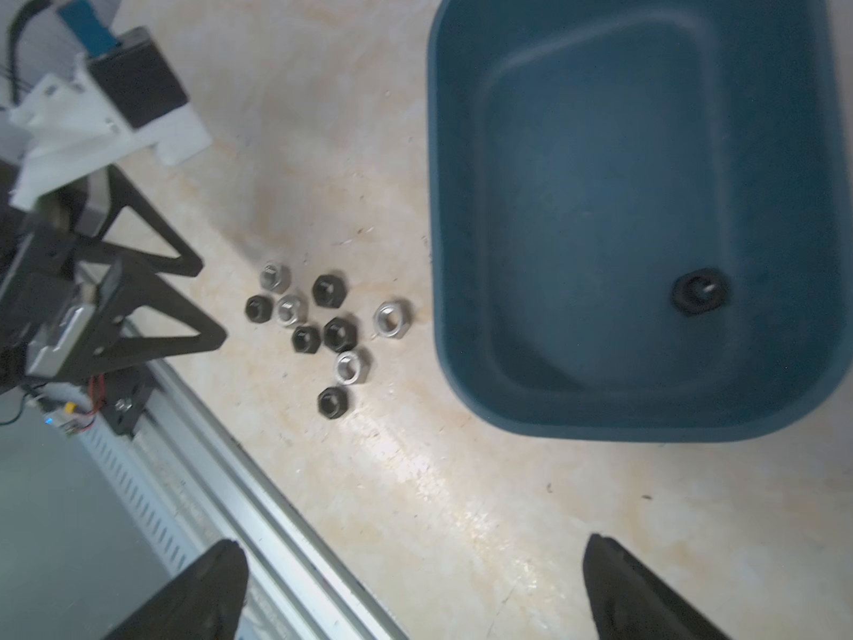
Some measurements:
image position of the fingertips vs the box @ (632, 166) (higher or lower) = lower
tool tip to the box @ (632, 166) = 22.8 cm
